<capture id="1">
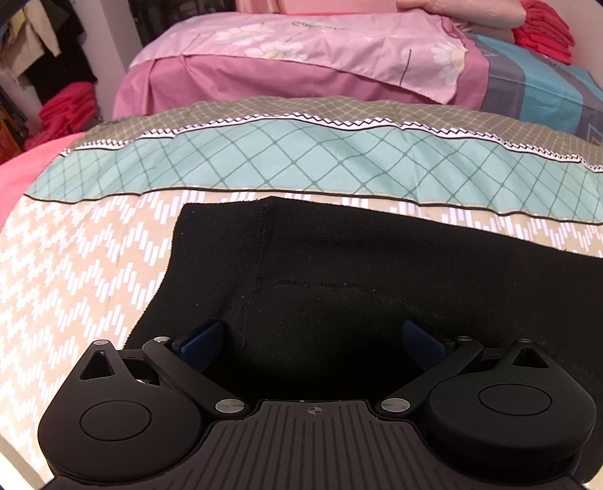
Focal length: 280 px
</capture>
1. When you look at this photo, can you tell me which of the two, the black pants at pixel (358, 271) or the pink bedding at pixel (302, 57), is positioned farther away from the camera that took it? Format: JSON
{"estimate": "pink bedding"}
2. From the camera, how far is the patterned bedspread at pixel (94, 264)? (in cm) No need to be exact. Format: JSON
{"estimate_cm": 18}
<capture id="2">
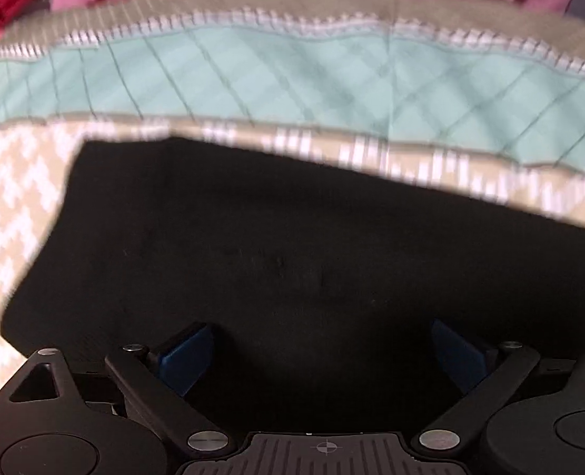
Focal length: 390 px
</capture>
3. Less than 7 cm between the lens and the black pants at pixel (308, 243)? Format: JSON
{"estimate": false}
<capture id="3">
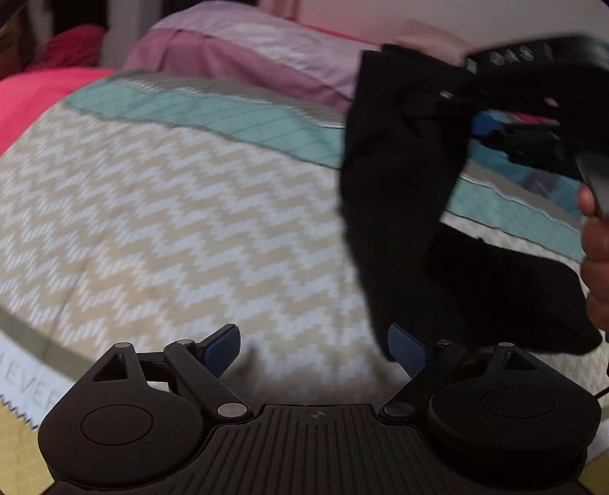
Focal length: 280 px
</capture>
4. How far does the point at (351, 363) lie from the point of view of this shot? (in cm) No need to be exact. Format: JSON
{"estimate_cm": 22}
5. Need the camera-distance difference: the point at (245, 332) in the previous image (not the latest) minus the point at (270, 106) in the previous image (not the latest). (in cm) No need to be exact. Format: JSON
{"estimate_cm": -5}
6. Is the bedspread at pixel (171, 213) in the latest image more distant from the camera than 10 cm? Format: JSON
{"estimate": true}
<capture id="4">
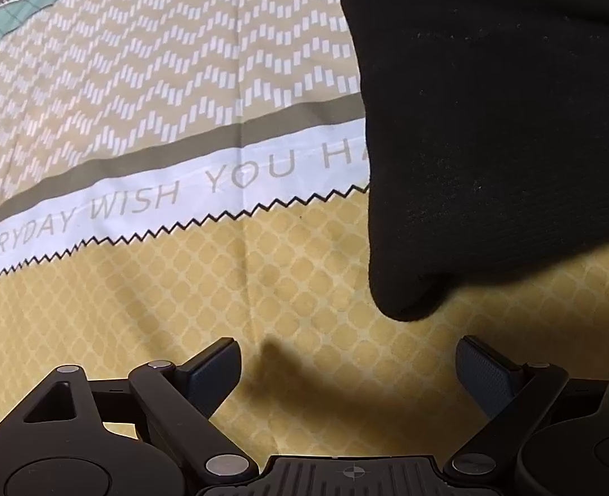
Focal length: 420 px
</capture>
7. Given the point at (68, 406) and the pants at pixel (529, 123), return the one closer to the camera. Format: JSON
{"estimate": "point at (68, 406)"}
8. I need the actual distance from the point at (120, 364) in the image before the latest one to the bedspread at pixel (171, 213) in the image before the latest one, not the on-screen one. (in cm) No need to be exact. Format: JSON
{"estimate_cm": 20}
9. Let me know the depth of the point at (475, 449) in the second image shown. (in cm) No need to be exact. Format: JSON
{"estimate_cm": 6}
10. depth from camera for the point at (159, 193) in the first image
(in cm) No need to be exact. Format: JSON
{"estimate_cm": 20}
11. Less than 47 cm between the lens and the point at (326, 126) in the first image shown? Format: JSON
{"estimate": true}
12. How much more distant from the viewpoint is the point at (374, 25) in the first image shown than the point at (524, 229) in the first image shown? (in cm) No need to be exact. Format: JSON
{"estimate_cm": 43}
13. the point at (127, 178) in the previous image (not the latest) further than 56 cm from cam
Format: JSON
{"estimate": false}
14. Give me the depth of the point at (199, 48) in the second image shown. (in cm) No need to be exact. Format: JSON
{"estimate_cm": 22}
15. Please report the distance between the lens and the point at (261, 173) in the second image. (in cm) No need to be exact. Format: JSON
{"estimate_cm": 19}
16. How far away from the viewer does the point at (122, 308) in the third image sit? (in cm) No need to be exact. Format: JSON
{"estimate_cm": 18}
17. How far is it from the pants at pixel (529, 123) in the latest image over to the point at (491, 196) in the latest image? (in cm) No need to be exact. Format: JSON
{"estimate_cm": 3}
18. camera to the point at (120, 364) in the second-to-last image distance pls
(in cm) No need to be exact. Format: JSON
{"estimate_cm": 8}
